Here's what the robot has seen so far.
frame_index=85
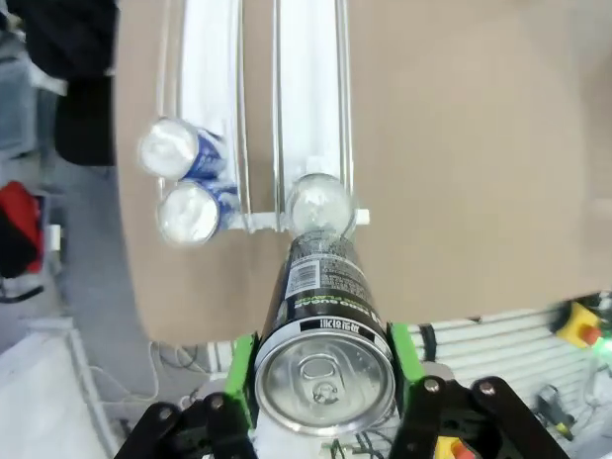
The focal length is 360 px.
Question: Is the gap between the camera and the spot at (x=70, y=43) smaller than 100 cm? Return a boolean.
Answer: true

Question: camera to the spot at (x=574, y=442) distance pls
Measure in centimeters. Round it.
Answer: approximately 65 cm

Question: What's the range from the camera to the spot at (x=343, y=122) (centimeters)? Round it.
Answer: approximately 40 cm

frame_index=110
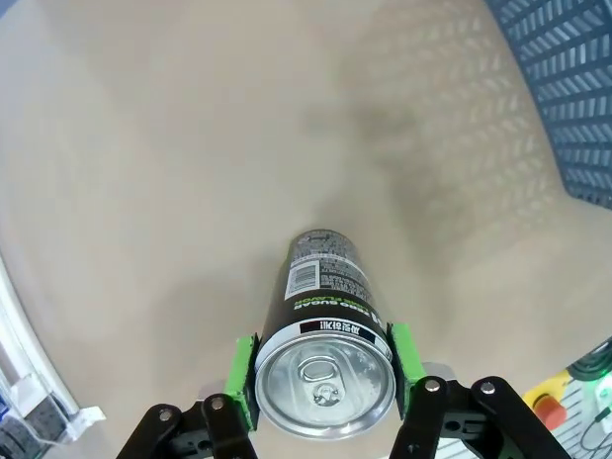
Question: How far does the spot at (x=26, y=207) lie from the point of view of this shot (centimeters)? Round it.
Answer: approximately 27 cm

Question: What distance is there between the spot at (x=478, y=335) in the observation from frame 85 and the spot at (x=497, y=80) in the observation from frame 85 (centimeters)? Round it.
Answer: approximately 45 cm

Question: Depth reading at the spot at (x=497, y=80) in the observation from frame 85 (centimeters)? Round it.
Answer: approximately 39 cm

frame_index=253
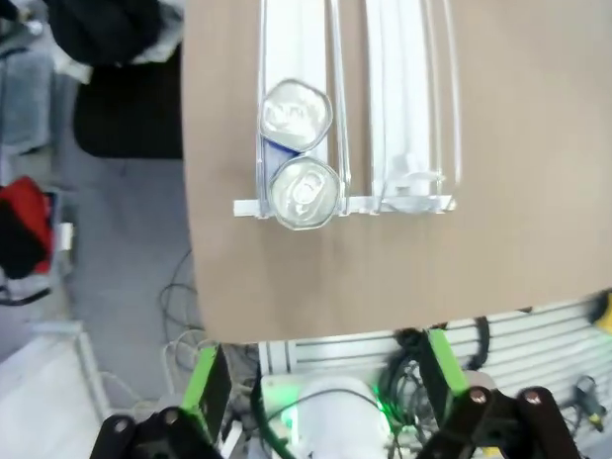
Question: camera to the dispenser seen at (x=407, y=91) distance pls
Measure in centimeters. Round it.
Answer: approximately 37 cm

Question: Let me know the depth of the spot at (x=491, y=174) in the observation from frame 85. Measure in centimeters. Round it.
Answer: approximately 42 cm

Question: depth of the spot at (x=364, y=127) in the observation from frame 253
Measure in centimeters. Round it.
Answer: approximately 38 cm

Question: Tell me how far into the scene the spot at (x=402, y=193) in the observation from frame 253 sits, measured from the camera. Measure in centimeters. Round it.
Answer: approximately 38 cm

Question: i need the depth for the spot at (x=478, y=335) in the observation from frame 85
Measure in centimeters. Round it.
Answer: approximately 60 cm

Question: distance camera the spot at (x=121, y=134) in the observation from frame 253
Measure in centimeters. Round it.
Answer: approximately 85 cm

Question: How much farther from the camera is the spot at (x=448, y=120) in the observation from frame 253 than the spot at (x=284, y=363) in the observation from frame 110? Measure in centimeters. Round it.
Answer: 25 cm

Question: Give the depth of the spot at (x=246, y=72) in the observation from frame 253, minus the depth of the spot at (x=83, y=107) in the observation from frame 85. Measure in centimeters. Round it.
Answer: -47 cm

